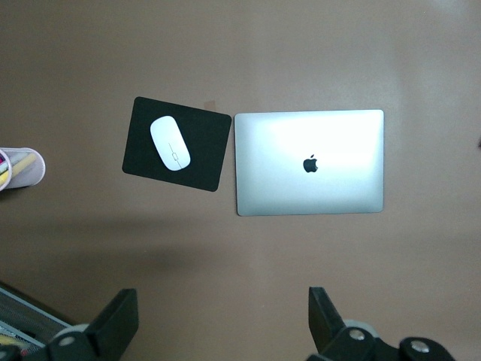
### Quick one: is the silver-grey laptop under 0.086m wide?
no

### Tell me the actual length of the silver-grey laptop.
About 0.301m.

